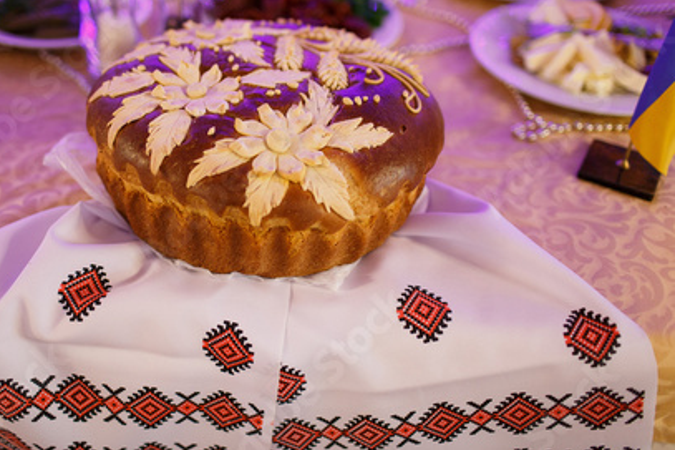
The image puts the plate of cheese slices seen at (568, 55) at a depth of 926 mm.
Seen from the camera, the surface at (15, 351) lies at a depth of 702 mm.
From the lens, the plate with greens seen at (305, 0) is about 986 mm away.
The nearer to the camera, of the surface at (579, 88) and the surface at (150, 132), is the surface at (150, 132).
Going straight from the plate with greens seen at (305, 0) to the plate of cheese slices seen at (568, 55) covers 280 mm.
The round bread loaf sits 672 mm from the camera.
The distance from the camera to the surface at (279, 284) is 715 mm.
